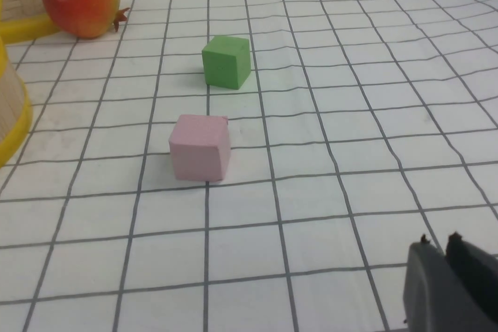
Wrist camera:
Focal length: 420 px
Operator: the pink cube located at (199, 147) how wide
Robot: 4 cm
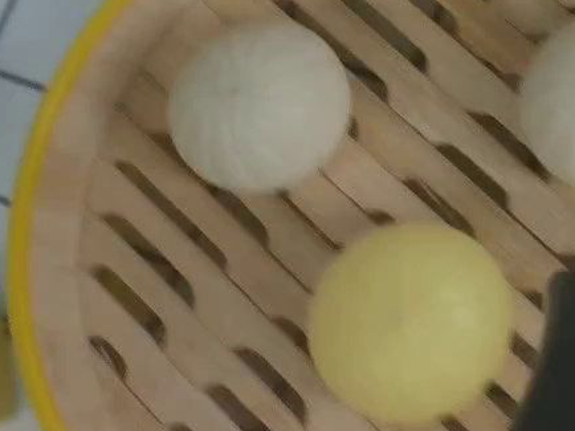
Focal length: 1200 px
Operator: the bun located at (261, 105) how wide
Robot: 5 cm
